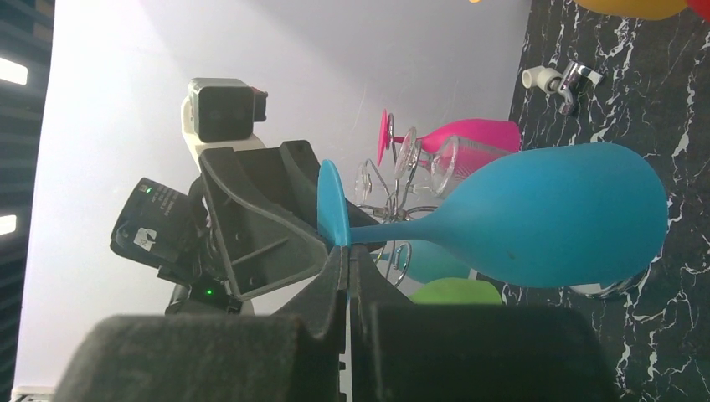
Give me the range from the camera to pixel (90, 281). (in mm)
761 mm.
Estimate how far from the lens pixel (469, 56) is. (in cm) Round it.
83 cm.
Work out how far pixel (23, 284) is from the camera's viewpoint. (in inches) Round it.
104 in.
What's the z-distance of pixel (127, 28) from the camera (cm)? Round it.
71 cm.
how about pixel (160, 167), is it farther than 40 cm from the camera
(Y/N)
Y.
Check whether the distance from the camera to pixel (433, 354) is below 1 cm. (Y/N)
N.
